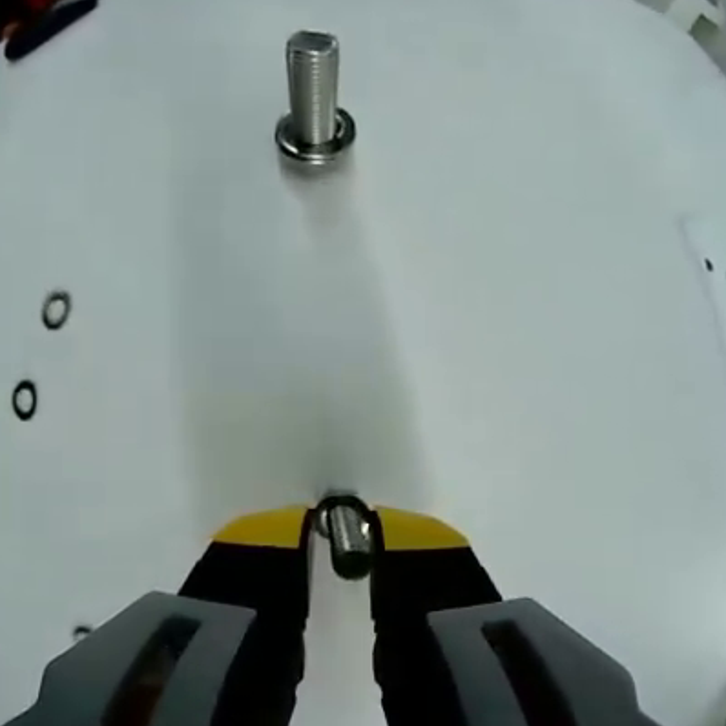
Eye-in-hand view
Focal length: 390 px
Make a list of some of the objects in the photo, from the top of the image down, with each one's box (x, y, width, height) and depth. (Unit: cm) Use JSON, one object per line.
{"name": "silver metal bolt", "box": [275, 31, 81, 133], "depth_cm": 14.3}
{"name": "black ring", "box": [274, 108, 82, 58], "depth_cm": 15.2}

